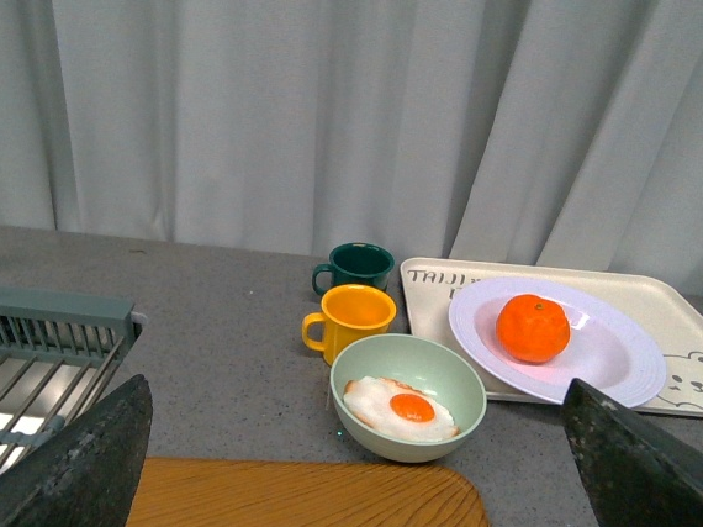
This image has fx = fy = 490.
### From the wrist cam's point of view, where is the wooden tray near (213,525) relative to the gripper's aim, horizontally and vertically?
left by 7.8 centimetres; down by 24.9 centimetres

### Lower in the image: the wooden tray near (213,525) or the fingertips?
the wooden tray near (213,525)

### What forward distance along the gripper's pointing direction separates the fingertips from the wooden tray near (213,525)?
~14.8 centimetres

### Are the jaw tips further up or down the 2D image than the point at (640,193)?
down

